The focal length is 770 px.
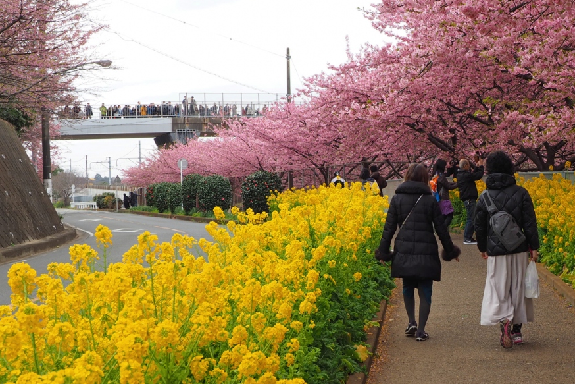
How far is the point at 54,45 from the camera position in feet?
81.6

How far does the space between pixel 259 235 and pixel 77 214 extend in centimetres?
4245

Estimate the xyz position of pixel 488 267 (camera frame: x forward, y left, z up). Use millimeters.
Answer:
(7384, -1936, -722)

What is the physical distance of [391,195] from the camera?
26670mm

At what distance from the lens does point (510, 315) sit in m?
7.27

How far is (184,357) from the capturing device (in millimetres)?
3607

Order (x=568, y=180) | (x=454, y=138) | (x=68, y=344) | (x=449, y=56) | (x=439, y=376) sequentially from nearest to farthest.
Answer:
(x=68, y=344) → (x=439, y=376) → (x=568, y=180) → (x=449, y=56) → (x=454, y=138)

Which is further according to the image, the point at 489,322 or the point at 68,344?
the point at 489,322

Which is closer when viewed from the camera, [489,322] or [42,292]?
[42,292]

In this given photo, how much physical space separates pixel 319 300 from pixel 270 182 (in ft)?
73.6

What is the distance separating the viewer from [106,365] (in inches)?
127

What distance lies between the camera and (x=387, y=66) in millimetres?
22076

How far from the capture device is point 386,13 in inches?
924

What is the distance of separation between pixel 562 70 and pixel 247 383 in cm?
1152

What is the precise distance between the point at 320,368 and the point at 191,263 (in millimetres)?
1319

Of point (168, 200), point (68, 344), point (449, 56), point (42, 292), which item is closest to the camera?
point (68, 344)

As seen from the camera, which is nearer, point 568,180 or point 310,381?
point 310,381

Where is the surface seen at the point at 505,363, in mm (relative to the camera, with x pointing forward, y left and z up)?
(6776, -1927, -1517)

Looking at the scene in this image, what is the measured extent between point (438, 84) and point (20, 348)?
55.8 ft

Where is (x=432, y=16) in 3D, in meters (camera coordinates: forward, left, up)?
(16.18, -3.07, 3.70)

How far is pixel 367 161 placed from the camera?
100 ft

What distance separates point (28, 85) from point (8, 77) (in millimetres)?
631

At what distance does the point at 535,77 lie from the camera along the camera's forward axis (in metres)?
13.9
